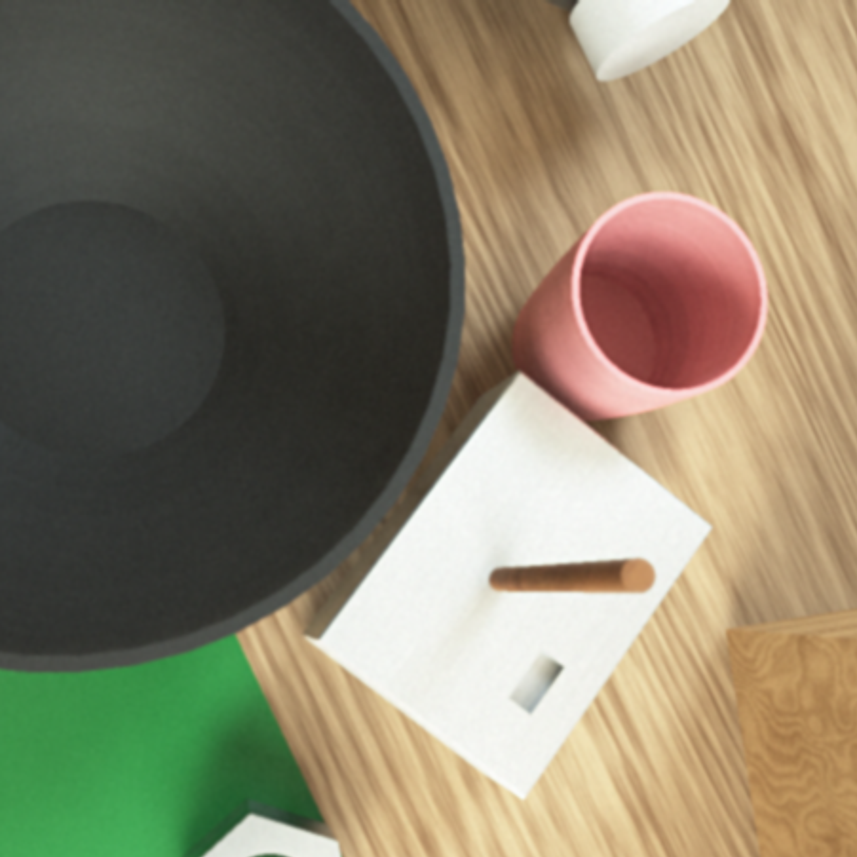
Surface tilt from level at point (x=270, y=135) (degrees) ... 45 deg
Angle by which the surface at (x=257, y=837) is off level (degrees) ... 0 deg
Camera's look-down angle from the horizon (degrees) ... 75 deg
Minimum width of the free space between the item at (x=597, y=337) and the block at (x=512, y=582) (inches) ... 0.2 in
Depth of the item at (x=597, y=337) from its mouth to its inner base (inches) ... 1.7 in
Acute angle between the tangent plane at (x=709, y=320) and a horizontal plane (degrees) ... 87 deg
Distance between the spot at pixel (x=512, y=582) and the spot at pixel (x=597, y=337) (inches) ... 3.1 in
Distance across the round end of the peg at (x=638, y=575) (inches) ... 0.2 in
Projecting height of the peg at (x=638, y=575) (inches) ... 2.6 in
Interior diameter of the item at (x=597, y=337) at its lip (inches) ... 1.5 in
